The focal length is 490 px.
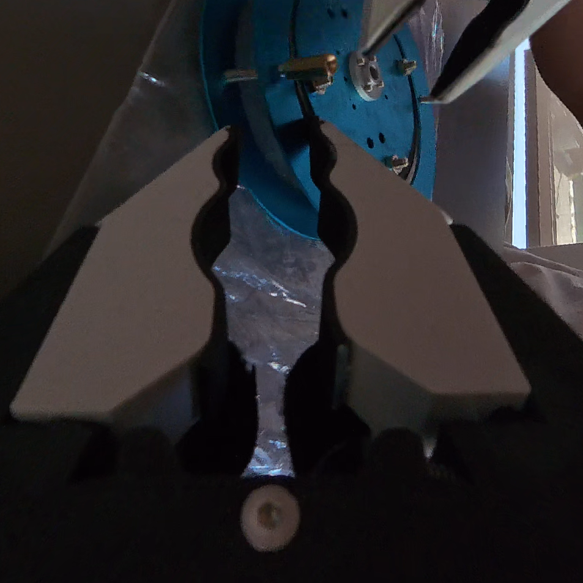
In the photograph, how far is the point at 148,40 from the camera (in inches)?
5.08

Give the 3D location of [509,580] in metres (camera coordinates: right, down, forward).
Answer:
(0.020, 0.025, 0.054)

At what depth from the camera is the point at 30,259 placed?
0.11 m

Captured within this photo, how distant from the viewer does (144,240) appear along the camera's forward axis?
0.09 metres

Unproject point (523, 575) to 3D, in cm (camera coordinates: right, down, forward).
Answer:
(2.1, 2.5, 5.4)

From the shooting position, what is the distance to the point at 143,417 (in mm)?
70

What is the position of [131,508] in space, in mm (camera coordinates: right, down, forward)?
(-16, 21, 57)

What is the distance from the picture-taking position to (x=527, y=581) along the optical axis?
5.4cm

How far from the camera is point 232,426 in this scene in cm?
14.9

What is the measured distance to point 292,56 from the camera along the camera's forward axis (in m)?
0.14

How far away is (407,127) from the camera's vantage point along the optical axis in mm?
195

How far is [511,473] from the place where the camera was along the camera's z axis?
64 millimetres
